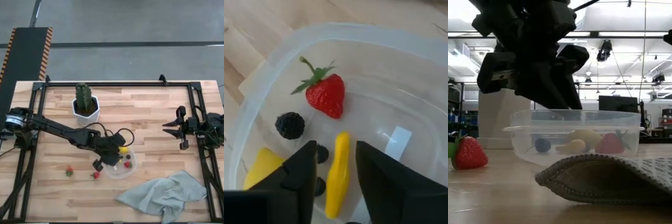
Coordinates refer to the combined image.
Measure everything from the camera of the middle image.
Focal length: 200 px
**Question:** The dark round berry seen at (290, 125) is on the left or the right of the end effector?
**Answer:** left

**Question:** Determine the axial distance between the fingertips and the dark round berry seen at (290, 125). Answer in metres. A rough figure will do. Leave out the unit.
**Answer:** 0.04

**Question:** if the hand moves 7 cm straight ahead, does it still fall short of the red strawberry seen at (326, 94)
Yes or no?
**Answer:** no

